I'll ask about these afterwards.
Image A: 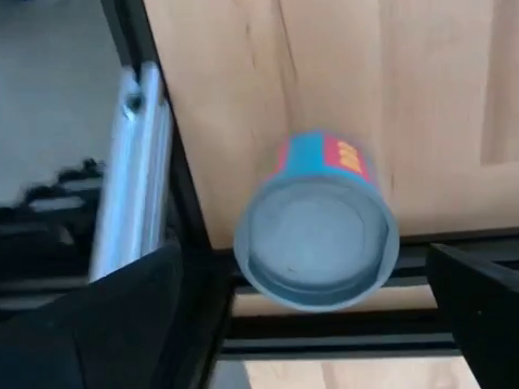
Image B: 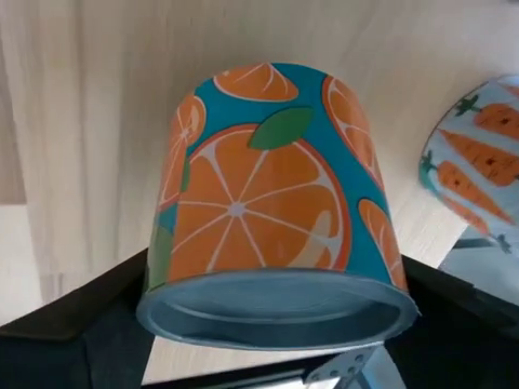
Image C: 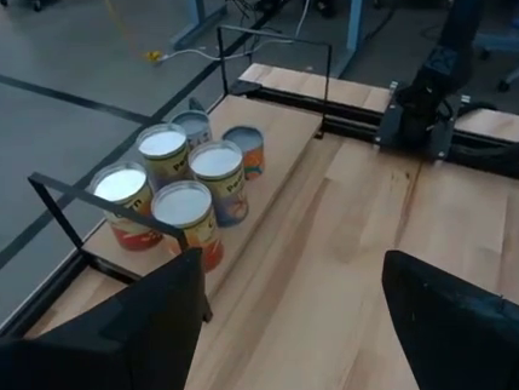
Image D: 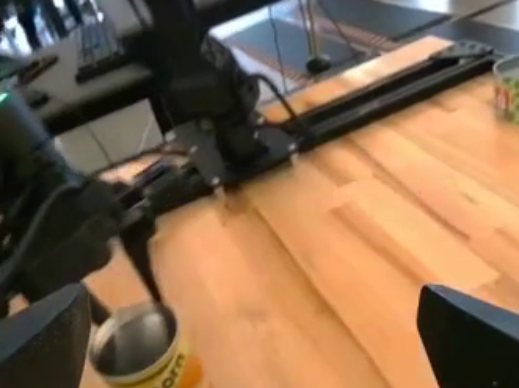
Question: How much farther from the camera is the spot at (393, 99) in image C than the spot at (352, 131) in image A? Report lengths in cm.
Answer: 57.8 cm

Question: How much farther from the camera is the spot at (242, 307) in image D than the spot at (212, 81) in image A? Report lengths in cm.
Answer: 31.3 cm

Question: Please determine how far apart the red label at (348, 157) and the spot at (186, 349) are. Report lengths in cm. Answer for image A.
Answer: 11.1 cm

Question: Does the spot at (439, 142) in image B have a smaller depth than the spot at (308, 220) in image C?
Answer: Yep

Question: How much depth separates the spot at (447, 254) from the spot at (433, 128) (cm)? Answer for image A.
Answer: 6.4 cm

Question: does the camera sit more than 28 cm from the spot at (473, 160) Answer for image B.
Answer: Nope

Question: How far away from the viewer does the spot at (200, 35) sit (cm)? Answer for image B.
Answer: 11.3 cm

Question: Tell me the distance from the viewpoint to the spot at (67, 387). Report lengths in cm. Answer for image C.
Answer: 4.3 cm

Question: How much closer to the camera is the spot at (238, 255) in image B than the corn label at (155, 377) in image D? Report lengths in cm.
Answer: 26.3 cm

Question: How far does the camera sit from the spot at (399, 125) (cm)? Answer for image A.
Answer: 16.5 cm

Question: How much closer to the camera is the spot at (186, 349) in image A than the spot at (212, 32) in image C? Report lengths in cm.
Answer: 286.7 cm

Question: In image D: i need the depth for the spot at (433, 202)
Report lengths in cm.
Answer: 54.2 cm

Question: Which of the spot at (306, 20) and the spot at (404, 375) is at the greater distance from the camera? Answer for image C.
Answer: The spot at (306, 20)

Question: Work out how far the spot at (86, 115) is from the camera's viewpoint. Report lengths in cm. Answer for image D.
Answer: 95.1 cm

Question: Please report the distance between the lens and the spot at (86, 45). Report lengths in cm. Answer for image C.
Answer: 298.5 cm

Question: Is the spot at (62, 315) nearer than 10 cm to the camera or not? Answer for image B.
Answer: Yep

